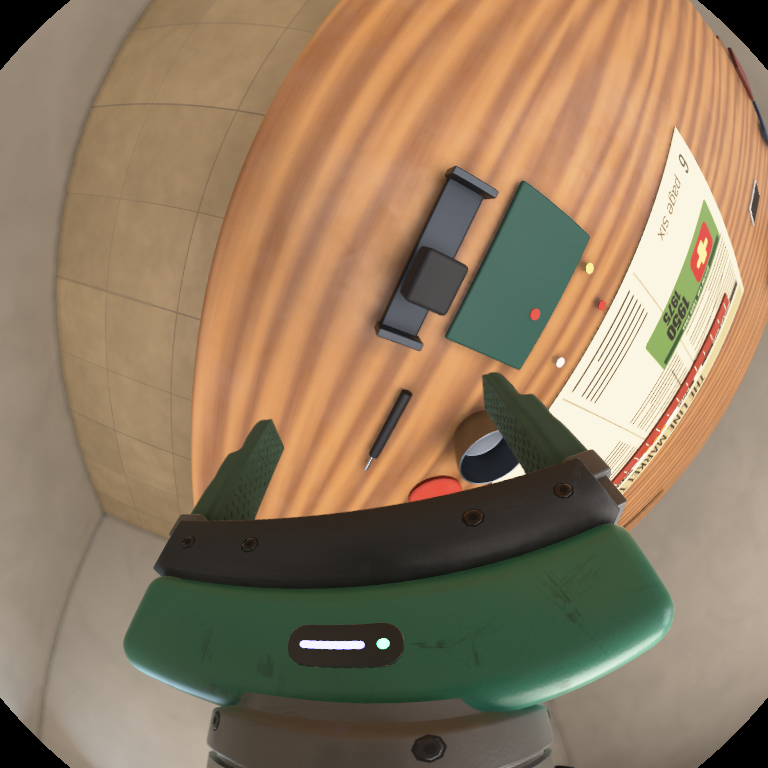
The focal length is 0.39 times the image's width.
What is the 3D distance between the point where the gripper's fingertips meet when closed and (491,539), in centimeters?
10.7

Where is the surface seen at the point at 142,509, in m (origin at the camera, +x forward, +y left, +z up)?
(1.514, 1.731, -0.900)

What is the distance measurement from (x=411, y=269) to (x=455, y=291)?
4.7cm

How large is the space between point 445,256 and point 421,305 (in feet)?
0.167

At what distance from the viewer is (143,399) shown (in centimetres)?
111.8

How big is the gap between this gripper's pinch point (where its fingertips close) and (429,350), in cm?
23.3

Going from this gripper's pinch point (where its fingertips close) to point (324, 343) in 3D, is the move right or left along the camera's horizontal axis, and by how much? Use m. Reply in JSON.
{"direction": "left", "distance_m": 0.067}

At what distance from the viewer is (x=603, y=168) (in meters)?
0.256

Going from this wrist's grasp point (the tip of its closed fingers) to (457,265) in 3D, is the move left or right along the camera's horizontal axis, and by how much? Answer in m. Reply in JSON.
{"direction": "right", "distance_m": 0.070}

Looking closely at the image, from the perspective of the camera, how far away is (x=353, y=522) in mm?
60

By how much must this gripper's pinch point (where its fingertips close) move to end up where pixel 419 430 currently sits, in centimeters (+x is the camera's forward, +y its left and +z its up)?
(28.1, -5.6, -5.3)

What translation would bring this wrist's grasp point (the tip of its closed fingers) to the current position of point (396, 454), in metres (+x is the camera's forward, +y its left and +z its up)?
(0.300, -0.023, -0.093)

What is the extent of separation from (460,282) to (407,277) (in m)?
0.051

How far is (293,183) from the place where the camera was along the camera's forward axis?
25.0 cm

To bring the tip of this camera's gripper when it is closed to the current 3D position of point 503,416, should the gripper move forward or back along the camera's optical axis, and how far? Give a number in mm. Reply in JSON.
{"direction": "back", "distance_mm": 32}

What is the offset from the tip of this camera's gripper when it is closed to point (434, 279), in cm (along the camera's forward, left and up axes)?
(10.4, -4.9, 11.0)

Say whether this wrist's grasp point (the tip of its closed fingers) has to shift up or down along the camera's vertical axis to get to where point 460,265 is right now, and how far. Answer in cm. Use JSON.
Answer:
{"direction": "up", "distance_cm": 12.4}

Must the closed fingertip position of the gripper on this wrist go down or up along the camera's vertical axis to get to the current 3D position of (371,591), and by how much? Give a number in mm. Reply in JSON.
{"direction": "down", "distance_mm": 21}

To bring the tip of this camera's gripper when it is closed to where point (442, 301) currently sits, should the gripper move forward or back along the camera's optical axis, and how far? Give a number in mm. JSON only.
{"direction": "forward", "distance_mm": 115}

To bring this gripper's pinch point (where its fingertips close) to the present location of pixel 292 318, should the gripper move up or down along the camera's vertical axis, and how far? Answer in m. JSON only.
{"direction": "up", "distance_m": 0.091}
